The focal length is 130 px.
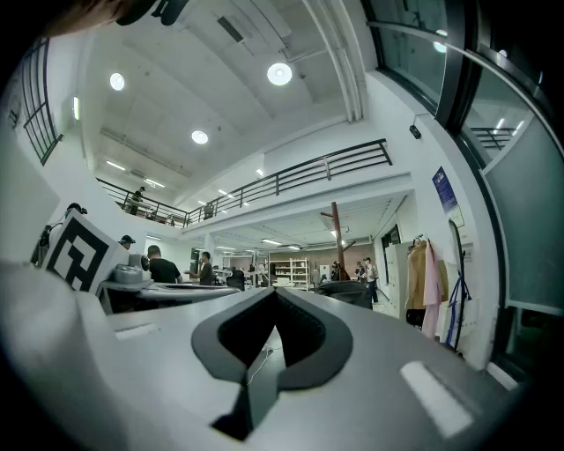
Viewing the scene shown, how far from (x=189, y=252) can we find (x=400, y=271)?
825.4 cm

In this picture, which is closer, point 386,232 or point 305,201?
point 305,201

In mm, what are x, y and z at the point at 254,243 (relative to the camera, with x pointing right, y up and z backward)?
(-1210, -837, -5560)

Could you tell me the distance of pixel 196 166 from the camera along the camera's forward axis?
513.7 centimetres

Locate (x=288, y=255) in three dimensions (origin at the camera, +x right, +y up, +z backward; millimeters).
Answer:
(279, -1459, -6134)

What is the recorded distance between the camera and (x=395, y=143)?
1720 millimetres

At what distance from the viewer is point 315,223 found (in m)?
3.873

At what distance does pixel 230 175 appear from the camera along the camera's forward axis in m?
5.054

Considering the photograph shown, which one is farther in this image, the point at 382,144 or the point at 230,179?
the point at 230,179

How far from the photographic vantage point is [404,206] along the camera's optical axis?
2183 mm

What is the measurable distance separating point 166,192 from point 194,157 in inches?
155.51

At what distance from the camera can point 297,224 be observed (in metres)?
3.943

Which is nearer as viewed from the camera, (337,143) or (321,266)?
(337,143)

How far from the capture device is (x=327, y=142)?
9.600 ft

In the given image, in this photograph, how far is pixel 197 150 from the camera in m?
4.323

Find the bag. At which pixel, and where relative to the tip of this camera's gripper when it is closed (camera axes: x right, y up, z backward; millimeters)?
[345,292], offset (313, -277, -461)

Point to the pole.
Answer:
(337, 236)

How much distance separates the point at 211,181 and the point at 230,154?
1.506 metres

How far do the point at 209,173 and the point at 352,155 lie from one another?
5.334 metres
